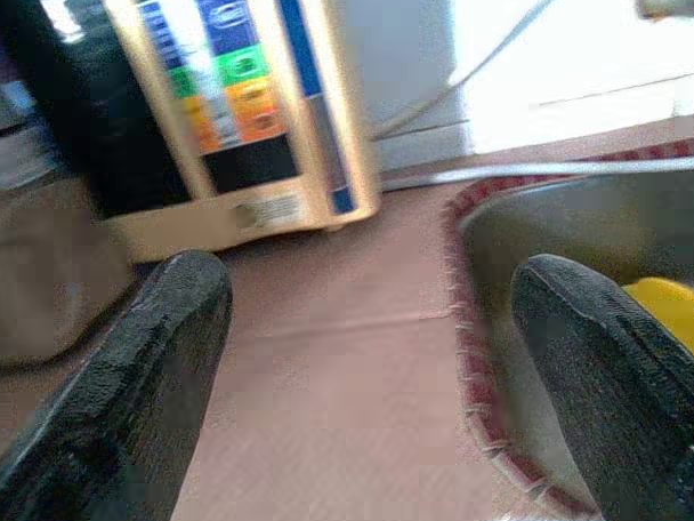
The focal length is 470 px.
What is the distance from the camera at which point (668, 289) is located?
1.267 ft

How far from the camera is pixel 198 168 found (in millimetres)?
337

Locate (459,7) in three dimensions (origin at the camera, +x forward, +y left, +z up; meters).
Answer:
(0.419, -0.102, 0.230)

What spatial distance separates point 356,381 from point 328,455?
45mm

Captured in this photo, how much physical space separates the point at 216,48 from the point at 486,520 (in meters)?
0.298

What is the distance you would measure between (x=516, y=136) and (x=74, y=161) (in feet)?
1.310

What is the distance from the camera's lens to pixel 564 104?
0.451m

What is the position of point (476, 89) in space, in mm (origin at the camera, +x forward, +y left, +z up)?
(451, -127, 167)

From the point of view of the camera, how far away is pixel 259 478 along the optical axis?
201 millimetres

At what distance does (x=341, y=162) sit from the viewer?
33.3cm

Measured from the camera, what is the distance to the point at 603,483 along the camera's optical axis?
0.233 ft

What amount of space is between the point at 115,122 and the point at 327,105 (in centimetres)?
15.0

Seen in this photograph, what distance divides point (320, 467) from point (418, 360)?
0.244ft

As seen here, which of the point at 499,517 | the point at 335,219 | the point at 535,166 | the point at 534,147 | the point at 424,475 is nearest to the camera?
the point at 499,517

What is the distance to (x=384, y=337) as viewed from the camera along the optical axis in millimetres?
263

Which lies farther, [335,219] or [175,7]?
[335,219]

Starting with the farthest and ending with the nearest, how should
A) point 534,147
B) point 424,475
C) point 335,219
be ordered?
point 534,147 → point 335,219 → point 424,475

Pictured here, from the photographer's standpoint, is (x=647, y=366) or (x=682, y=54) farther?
(x=682, y=54)

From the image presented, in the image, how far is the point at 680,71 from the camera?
16.86 inches

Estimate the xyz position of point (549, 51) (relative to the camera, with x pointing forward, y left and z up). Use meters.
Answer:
(0.430, -0.190, 0.195)

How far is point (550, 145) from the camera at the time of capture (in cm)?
45.9

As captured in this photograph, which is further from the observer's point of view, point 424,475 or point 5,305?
point 5,305

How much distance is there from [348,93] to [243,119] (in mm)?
75
